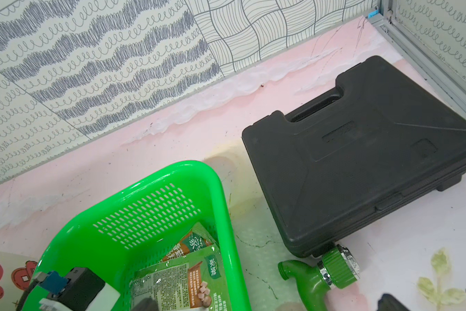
Pushing it toward the image centre, which direction does the green basket near (120, 236) go: right or left?
Answer:
right
Turn this picture through a half turn: is the black plastic tool case near (374, 144) then on the left or right of it?
Answer:
left
